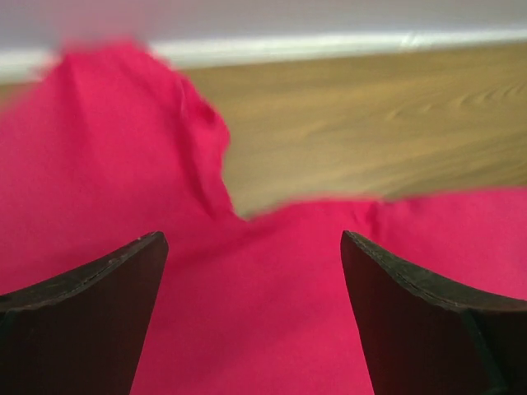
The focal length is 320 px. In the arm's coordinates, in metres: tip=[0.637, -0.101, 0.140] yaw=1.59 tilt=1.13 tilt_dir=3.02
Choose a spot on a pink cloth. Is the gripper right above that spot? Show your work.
Pink cloth: at (112, 147)
Spot straight below the gripper: (220, 251)
Offset right in the image ≈ -0.080 m
Offset up in the image ≈ 0.072 m
Image right, in the arm's axes = (cos(yaw), sin(yaw)) = (cos(1.59), sin(1.59)) = (-0.019, 1.000)
Image up, in the arm's axes = (-sin(yaw), cos(yaw)) = (-1.000, -0.019)
Move = offset right * image right + offset up * image up = -0.080 * (-0.019, 1.000) + 0.072 * (-1.000, -0.019) = (-0.070, -0.081) m
Target = tip + move = (0.637, -0.101) + (-0.070, -0.081) = (0.567, -0.182) m
Length of the move = sqrt((-0.070)^2 + (-0.081)^2) = 0.107 m
Lined up (within 0.02 m)? 0.107 >= 0.02, so no
